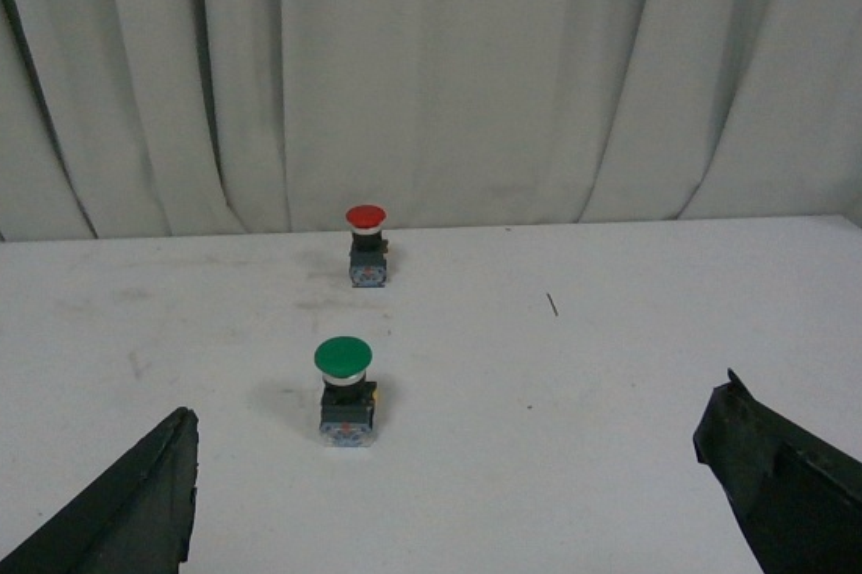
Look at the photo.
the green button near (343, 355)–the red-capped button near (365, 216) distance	8.1 inches
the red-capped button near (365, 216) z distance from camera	22.8 inches
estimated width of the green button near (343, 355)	1.4 inches
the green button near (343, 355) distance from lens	15.9 inches
